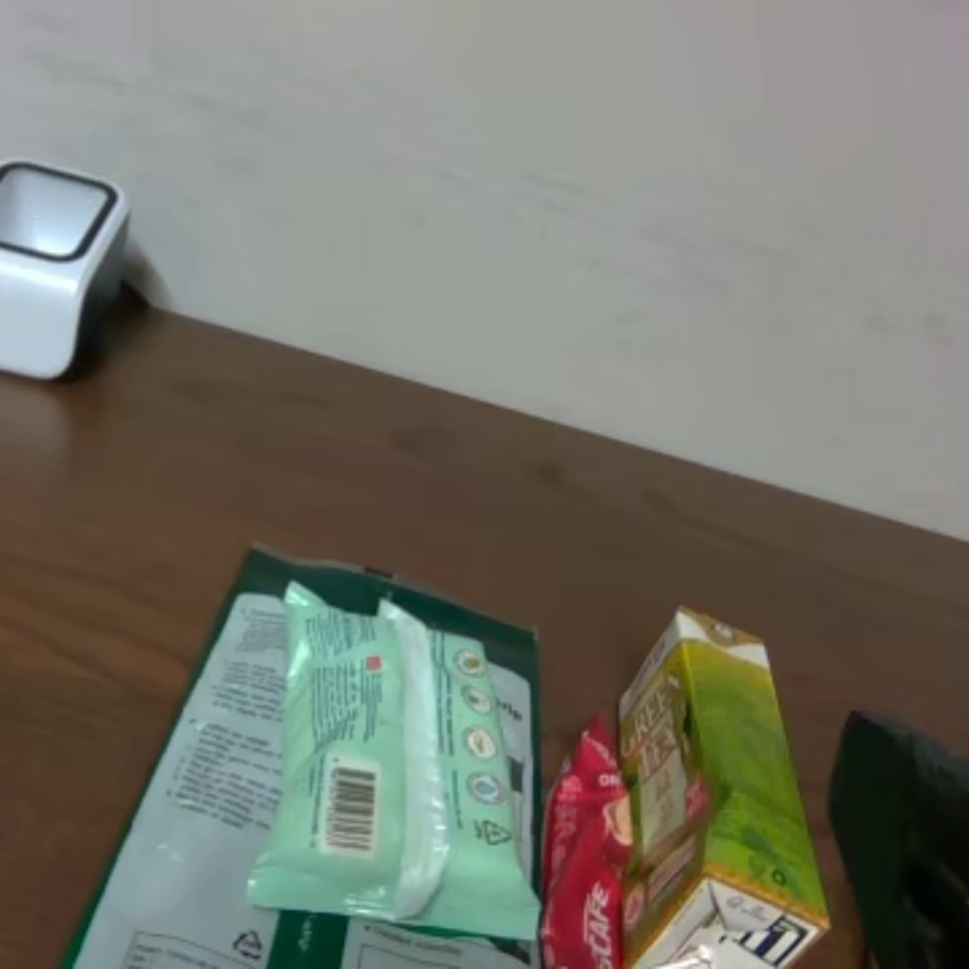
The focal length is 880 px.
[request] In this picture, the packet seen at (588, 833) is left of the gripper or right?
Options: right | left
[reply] right
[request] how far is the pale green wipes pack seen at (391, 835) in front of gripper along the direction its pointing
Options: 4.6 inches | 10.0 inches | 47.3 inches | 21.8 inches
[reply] 4.6 inches
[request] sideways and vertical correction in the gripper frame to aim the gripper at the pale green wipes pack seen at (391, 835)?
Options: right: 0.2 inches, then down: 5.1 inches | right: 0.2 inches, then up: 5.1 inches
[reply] right: 0.2 inches, then down: 5.1 inches
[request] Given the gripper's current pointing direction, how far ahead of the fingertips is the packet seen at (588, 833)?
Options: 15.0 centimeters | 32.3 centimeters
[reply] 15.0 centimeters
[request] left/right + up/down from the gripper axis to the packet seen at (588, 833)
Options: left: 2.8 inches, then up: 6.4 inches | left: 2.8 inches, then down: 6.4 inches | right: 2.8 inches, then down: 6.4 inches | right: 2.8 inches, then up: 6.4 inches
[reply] right: 2.8 inches, then down: 6.4 inches
